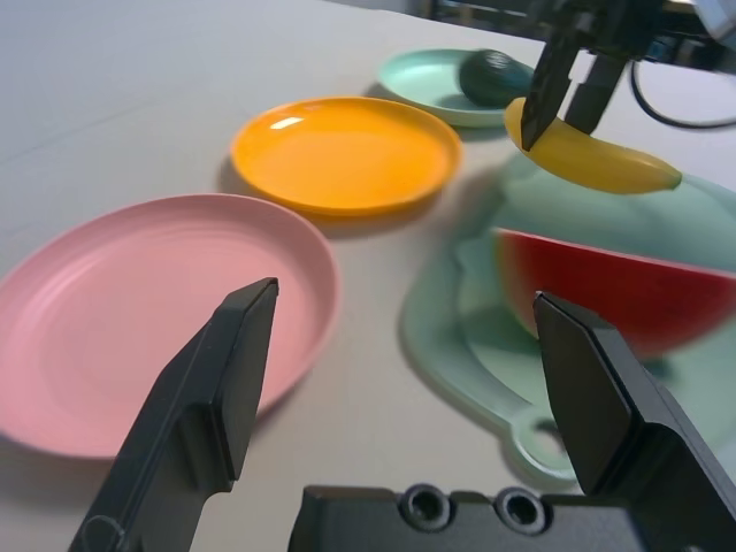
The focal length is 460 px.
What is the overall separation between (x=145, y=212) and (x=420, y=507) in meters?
0.30

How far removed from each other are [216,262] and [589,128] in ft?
0.95

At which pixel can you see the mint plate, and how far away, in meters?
(427, 81), 0.541 meters

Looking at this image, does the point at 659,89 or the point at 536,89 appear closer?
the point at 536,89

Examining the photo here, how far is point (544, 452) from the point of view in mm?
202

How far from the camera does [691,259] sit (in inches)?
12.37

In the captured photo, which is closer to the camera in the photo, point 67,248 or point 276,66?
point 67,248

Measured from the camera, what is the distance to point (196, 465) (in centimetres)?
8.3

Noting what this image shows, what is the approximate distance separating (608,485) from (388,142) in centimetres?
37.9

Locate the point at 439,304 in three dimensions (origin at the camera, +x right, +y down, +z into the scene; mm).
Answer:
(44, 16, 275)

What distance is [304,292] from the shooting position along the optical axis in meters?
0.28

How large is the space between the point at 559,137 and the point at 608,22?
0.245 ft

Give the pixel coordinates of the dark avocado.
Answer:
(495, 76)

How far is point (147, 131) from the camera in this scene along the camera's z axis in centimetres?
45.0

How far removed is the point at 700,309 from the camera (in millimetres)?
214

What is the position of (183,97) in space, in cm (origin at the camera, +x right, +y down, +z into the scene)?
(-20.9, -20.6, 51.1)

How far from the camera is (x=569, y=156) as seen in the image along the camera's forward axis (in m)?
0.32

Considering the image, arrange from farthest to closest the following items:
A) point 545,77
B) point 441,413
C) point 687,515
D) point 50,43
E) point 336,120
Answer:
point 50,43, point 336,120, point 545,77, point 441,413, point 687,515

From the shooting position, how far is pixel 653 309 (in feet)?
0.71
